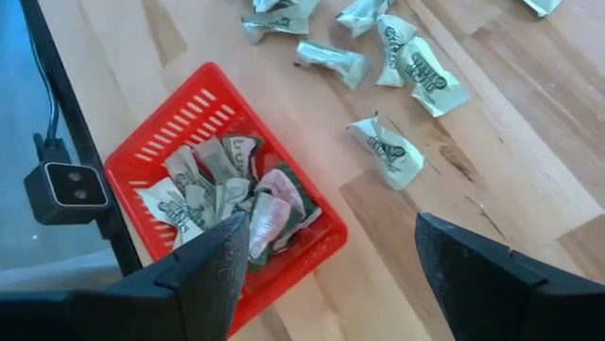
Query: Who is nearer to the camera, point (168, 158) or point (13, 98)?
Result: Point (168, 158)
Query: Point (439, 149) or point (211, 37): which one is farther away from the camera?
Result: Point (211, 37)
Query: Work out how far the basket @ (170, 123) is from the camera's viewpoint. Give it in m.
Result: ~0.227 meters
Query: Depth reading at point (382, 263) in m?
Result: ~0.216 meters
